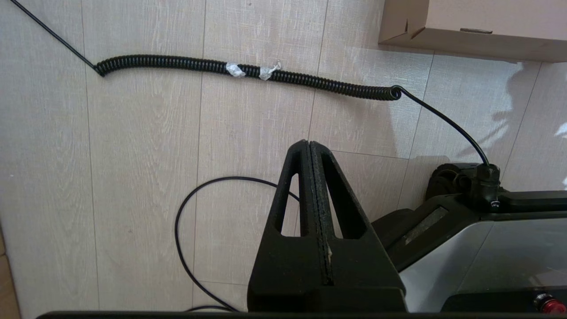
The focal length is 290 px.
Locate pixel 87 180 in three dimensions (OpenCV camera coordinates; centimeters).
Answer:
(-37.9, 3.2, 55.6)

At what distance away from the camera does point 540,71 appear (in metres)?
0.514

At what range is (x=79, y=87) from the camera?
51.0 centimetres

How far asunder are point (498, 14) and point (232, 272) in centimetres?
63.0

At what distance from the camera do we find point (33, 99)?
51.2cm

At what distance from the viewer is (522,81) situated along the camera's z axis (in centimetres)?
52.0

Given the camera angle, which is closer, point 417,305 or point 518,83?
point 417,305

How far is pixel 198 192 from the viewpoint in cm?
57.0

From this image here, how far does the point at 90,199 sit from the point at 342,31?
22.52 inches

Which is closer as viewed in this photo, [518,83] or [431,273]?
[431,273]

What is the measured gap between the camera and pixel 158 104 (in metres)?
0.522

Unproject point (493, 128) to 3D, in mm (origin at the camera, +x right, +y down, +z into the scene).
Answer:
(411, -69, 558)

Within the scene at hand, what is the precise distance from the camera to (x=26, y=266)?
60.4cm

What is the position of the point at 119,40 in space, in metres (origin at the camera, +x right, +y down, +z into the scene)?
(-0.282, -0.211, 0.493)

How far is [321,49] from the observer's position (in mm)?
500

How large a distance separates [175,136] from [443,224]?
45.7 centimetres

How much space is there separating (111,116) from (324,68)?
39.6 cm

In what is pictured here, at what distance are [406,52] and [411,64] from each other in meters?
0.022

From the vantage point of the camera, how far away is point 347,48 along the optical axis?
499 mm

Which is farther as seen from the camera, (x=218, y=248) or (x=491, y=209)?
(x=218, y=248)

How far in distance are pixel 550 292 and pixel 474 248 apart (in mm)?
124
